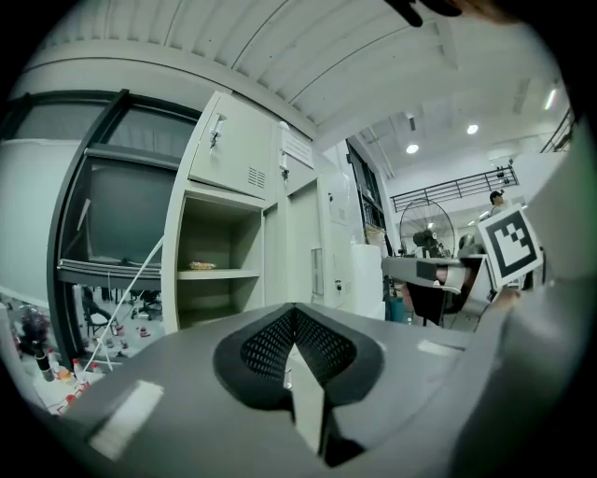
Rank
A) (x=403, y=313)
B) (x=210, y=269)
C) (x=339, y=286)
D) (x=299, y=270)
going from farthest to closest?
(x=403, y=313)
(x=339, y=286)
(x=210, y=269)
(x=299, y=270)

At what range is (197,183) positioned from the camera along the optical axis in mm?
320

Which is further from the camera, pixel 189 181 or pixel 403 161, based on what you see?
pixel 403 161

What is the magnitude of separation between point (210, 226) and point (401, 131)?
18.797 ft

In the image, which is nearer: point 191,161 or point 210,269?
point 191,161

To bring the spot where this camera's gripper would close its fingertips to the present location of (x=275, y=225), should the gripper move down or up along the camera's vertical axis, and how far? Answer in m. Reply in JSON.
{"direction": "up", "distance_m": 0.090}

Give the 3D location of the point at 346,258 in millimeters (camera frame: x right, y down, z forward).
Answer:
(299, 118, 795)

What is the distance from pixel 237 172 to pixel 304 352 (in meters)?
0.47

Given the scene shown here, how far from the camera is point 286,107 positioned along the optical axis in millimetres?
1236

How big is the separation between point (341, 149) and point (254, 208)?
8.652 feet

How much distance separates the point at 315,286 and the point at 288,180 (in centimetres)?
45.0

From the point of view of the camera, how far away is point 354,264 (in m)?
0.88

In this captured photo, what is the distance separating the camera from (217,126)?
1.153 feet

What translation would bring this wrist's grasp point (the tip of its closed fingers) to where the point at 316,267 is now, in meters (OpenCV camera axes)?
(0.033, 0.004, 0.159)

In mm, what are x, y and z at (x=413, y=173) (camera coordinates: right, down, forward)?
(4615, -2548, 4260)

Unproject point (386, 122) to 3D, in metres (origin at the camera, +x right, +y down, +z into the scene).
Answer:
(2.795, -3.554, 3.145)

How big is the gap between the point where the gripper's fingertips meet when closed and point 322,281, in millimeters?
153

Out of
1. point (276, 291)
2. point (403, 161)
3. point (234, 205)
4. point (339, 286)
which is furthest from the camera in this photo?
point (403, 161)

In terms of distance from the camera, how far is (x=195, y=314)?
52.2 cm

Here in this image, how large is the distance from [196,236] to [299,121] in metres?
1.63

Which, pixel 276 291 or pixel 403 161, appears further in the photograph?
pixel 403 161

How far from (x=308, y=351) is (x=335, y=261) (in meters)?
0.65

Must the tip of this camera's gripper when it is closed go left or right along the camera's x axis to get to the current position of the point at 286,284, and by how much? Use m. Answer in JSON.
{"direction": "left", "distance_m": 0.029}

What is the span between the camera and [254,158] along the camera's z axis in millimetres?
452

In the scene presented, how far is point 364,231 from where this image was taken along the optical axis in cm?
231.5

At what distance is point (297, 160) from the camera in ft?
2.04

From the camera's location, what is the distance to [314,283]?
27.0 cm
